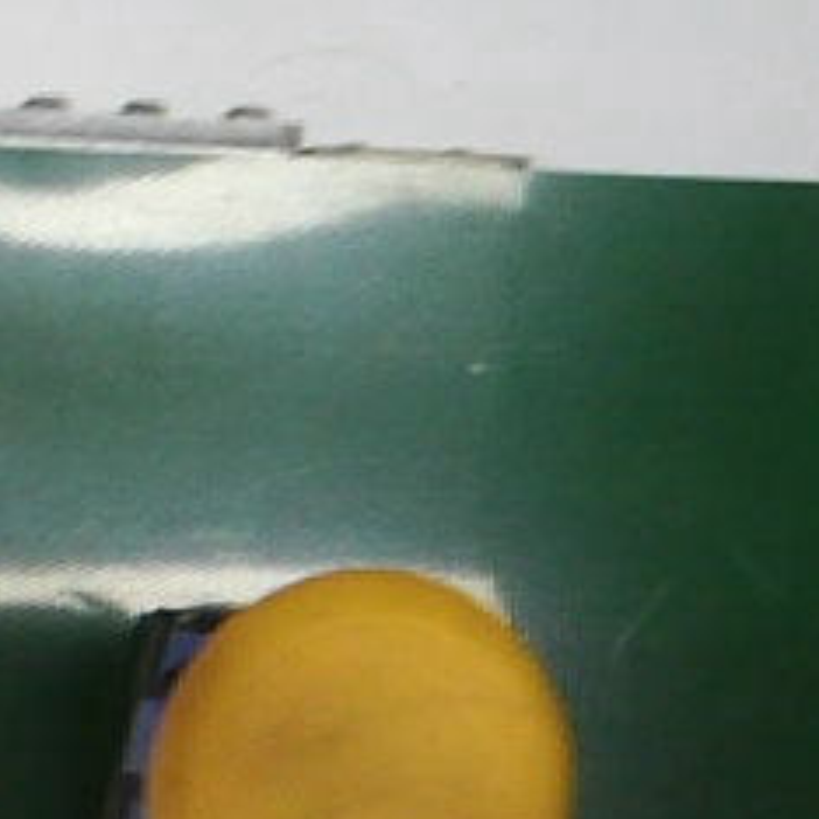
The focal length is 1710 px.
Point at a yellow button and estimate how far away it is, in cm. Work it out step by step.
Pixel: (365, 775)
Edges: (145, 796), (572, 796)
Span in pixels = 572 - 145 = 427 px
Physical span ≈ 3.9 cm
Depth = focal length · physical span / span in pixels = 1710 · 3.9 / 427 = 15.6 cm
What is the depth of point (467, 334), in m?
0.233
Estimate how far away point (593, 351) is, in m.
0.235
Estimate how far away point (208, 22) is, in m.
0.309
